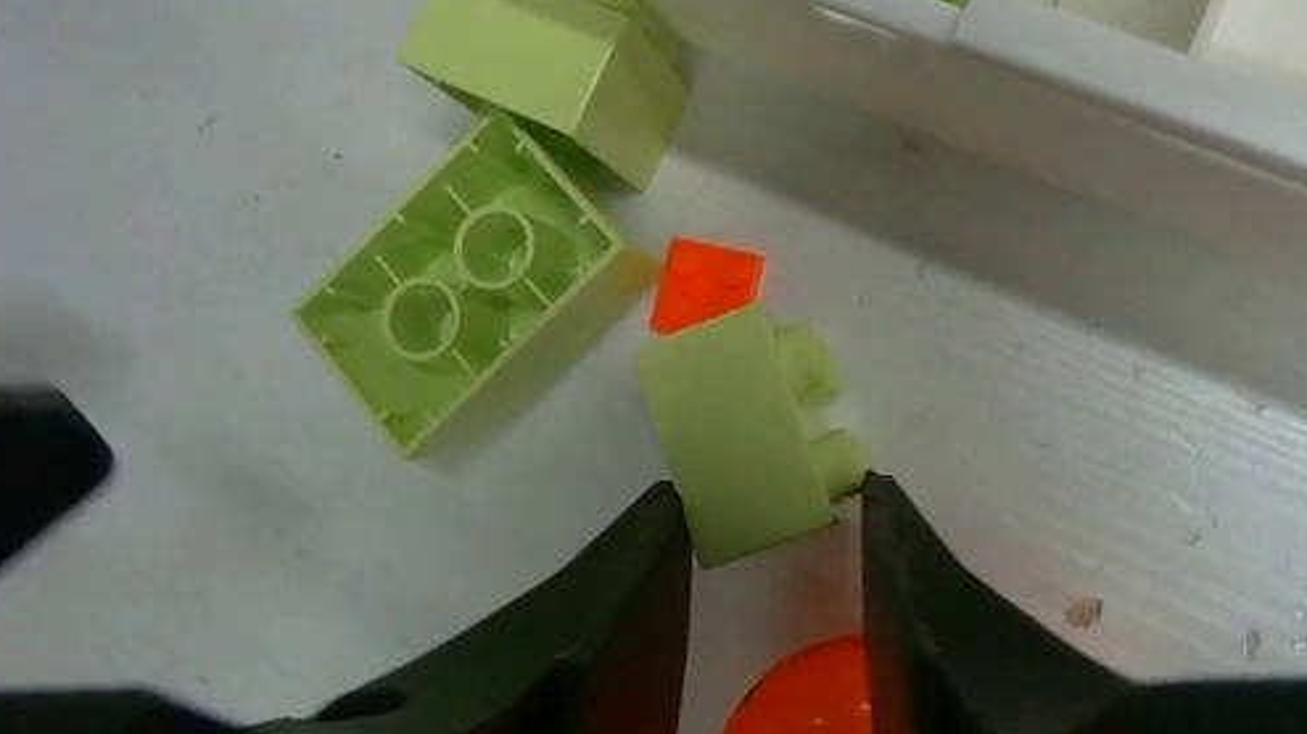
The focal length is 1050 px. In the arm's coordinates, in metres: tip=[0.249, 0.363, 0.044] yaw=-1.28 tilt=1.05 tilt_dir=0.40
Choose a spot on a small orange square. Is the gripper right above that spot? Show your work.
Small orange square: at (711, 281)
Going straight down, the gripper lands at: (776, 501)
Gap right in the picture ≈ -0.014 m
Gap up in the picture ≈ 0.037 m
Picture right, in the arm's axes = (cos(yaw), sin(yaw)) = (cos(-1.28), sin(-1.28)) = (0.287, -0.958)
Picture up, in the arm's axes = (-sin(yaw), cos(yaw)) = (0.958, 0.287)
Move = gap right · picture right + gap up · picture up = -0.014 · (0.287, -0.958) + 0.037 · (0.958, 0.287) = (0.031, 0.024) m
Goal = tip + move = (0.249, 0.363) + (0.031, 0.024) = (0.280, 0.387) m
Distance to move = √(0.031² + 0.024²) = 0.039 m
Lined up (within 0.02 m)? 0.039 ≥ 0.02, so no
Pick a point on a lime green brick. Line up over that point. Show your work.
Lime green brick: at (735, 384)
Going straight down, the gripper lands at: (776, 501)
Gap right in the picture ≈ -0.002 m
Gap up in the picture ≈ 0.015 m
Picture right, in the arm's axes = (cos(yaw), sin(yaw)) = (cos(-1.28), sin(-1.28)) = (0.287, -0.958)
Picture up, in the arm's axes = (-sin(yaw), cos(yaw)) = (0.958, 0.287)
Move = gap right · picture right + gap up · picture up = -0.002 · (0.287, -0.958) + 0.015 · (0.958, 0.287) = (0.014, 0.006) m
Goal = tip + move = (0.249, 0.363) + (0.014, 0.006) = (0.263, 0.369) m
Distance to move = √(0.014² + 0.006²) = 0.015 m
Lined up before moving (within 0.02 m)? 0.015 < 0.02, so yes
